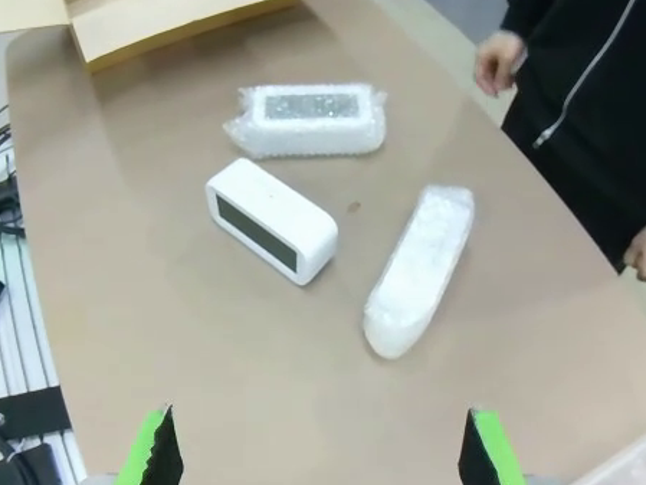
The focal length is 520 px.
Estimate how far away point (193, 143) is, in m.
0.621
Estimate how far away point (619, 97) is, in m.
0.537
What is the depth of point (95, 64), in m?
0.682
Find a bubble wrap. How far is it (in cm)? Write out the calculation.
Location: (405, 297)
Edge pixels: (392, 256), (446, 283)
Size in pixels = √((446 − 392)² + (283 − 256)²) = 60 px
True size ≈ 5.3 cm
Depth = focal length × true size ÷ size in pixels = 520 × 5.3 ÷ 60 = 45.9 cm
